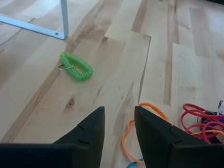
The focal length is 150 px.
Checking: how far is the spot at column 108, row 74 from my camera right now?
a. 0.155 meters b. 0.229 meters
b
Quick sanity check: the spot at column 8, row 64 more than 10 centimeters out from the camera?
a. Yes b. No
a
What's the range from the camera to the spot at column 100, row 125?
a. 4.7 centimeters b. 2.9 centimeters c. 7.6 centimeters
c
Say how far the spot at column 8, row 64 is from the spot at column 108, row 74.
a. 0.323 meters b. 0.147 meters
b
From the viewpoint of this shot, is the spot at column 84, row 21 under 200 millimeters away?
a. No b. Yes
a
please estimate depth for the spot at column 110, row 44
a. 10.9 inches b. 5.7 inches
a
